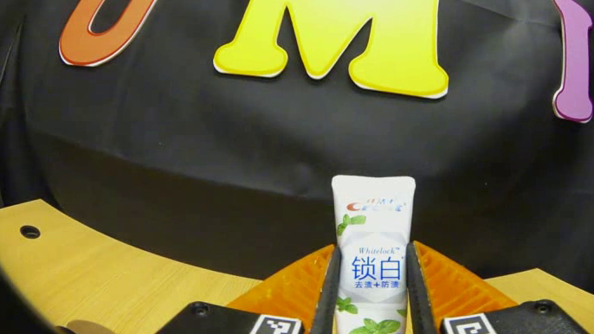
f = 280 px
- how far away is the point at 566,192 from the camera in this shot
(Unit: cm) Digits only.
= 37.1
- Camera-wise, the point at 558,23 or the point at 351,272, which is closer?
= point at 351,272
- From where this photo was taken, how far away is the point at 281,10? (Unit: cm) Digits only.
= 37.0
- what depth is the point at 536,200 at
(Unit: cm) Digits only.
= 38.1
